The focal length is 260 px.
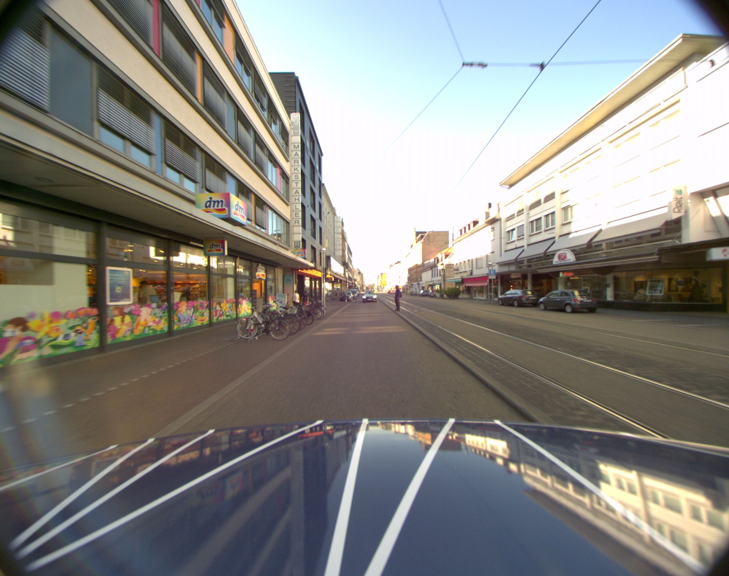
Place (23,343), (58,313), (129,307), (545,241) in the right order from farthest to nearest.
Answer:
(545,241) → (129,307) → (58,313) → (23,343)

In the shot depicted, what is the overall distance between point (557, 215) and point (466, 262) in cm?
2098

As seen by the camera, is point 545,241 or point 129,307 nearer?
point 129,307

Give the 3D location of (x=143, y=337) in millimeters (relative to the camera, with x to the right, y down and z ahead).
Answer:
(-6341, 1335, 7302)

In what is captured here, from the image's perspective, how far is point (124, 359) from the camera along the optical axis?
6.21 m

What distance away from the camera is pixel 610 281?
58.8 feet

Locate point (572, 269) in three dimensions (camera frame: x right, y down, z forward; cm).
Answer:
(1539, -162, 1911)

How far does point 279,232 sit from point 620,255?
2347 centimetres

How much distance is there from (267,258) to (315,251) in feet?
54.6

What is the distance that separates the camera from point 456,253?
48274 millimetres

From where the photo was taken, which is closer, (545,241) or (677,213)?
(677,213)

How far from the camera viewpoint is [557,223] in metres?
22.4

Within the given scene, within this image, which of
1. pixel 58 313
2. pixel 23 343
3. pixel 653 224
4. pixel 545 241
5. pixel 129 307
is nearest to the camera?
pixel 23 343

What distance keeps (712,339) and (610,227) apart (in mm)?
12498

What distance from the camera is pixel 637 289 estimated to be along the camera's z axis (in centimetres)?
2226

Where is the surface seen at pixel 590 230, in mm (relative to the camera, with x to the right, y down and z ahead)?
(16963, -4535, 19371)

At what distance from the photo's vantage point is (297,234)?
70.6 ft

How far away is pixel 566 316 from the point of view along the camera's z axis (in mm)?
15233

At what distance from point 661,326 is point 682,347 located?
5.76 metres

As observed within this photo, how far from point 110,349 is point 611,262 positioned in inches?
940

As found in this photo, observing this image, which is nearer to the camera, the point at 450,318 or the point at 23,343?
the point at 23,343

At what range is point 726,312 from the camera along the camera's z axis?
13.2 m

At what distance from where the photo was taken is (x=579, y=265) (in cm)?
1837
